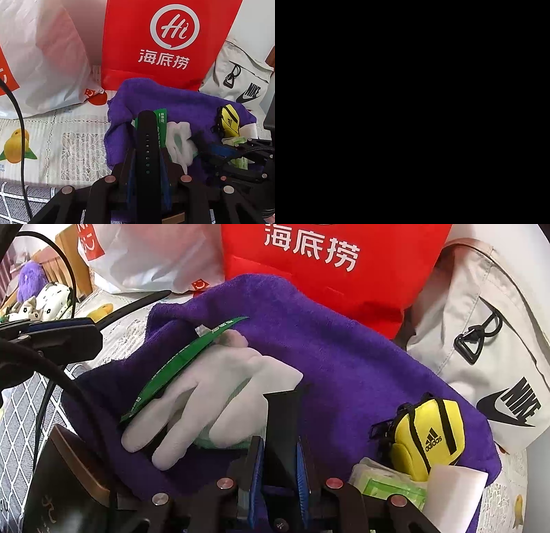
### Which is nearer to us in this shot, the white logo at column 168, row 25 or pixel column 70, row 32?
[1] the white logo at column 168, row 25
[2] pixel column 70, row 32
[2]

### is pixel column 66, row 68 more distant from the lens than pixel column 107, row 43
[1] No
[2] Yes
[1]

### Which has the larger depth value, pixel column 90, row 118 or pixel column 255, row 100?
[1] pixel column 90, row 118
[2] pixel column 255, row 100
[2]

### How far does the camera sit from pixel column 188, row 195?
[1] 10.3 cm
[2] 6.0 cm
[2]

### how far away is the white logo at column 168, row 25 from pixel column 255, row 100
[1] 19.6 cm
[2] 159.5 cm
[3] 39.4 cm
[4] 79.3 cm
[3]

